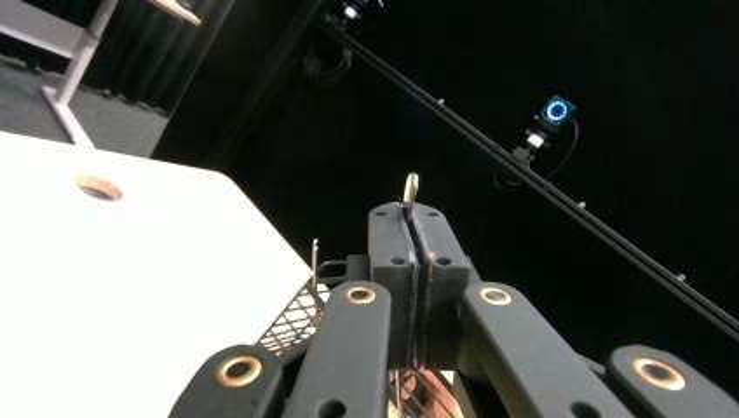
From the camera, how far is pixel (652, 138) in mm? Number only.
1050
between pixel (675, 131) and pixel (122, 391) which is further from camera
pixel (675, 131)
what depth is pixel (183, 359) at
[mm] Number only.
320
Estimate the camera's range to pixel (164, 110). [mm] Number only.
2407
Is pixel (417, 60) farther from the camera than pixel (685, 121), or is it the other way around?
pixel (417, 60)
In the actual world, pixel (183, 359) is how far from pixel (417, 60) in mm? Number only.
1298
